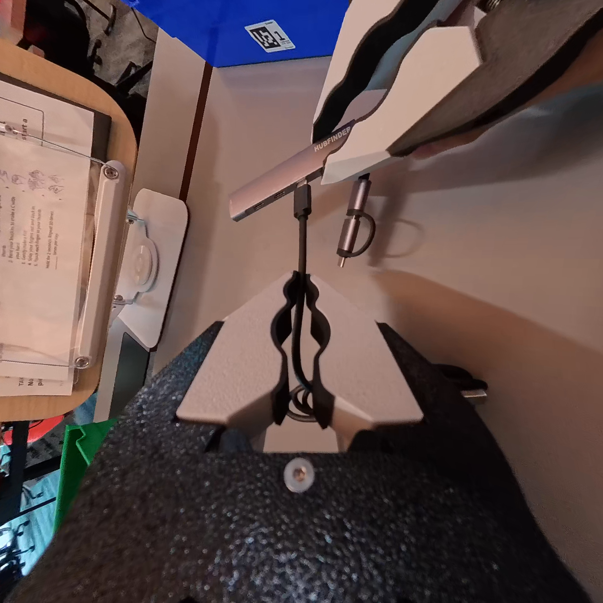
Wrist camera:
the depth at the surface at [444, 287]?
It's about 17.3 cm away.
How far away from the viewer does the surface at [14, 364] sit?
Estimated at 24.5 cm.
In terms of distance from the camera, by what margin does the surface at [573, 367] exceed the surface at [503, 17]?
Estimated 6.4 cm.
